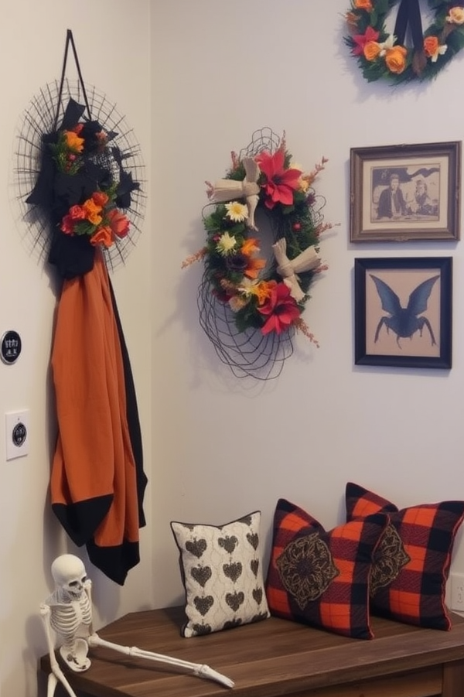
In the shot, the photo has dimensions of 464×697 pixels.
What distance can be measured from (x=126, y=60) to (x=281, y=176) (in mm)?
639

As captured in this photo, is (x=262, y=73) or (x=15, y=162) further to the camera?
(x=262, y=73)

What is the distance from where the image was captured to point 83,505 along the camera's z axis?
2648 millimetres

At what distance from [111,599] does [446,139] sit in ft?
5.78

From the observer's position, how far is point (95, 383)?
268 cm

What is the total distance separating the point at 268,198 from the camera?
117 inches

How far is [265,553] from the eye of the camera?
10.4 ft

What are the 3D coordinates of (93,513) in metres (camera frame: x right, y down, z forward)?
(-0.39, 0.46, 2.66)

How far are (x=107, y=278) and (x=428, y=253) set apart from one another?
37.9 inches

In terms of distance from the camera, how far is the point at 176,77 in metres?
3.19

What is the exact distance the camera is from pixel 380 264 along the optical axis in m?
2.97

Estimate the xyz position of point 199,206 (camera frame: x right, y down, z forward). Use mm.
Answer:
(-106, -463, 3178)

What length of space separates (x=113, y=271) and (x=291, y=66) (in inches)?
33.2

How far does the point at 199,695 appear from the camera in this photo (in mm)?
2340

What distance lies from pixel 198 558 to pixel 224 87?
1494 mm

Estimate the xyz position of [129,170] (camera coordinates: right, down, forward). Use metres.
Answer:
(-0.33, -0.57, 3.12)

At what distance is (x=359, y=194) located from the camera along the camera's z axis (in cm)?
298

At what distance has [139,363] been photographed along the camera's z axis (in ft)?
10.6

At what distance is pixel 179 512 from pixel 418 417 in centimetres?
89

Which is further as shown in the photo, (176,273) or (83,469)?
(176,273)
